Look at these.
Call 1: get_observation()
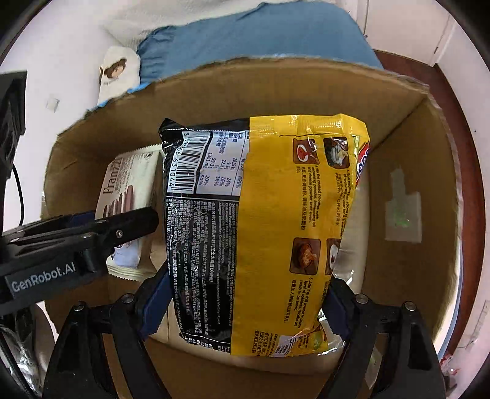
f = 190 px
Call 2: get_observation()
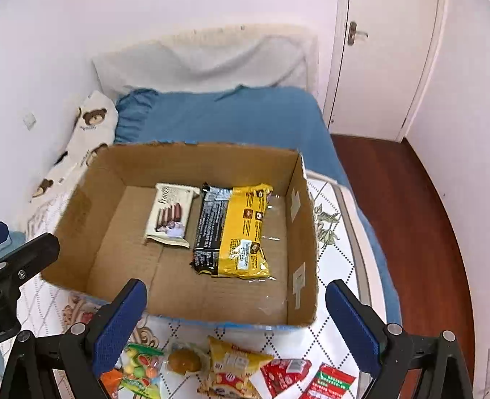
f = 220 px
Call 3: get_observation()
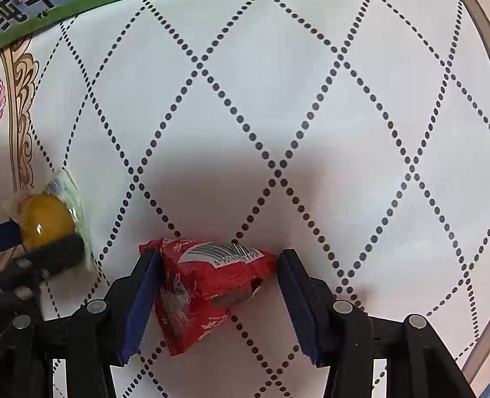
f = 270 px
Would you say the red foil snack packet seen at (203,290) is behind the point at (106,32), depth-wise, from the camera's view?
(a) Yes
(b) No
(b) No
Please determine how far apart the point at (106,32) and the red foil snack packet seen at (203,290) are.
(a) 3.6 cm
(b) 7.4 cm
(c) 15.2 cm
(c) 15.2 cm
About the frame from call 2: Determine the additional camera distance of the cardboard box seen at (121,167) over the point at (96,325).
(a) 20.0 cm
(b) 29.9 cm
(b) 29.9 cm
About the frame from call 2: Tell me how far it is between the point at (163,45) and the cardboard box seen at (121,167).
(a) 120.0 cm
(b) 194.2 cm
(a) 120.0 cm
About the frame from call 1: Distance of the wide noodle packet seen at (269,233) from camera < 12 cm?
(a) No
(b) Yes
(b) Yes
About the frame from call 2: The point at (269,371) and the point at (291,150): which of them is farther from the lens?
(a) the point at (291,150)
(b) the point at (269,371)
(a) the point at (291,150)
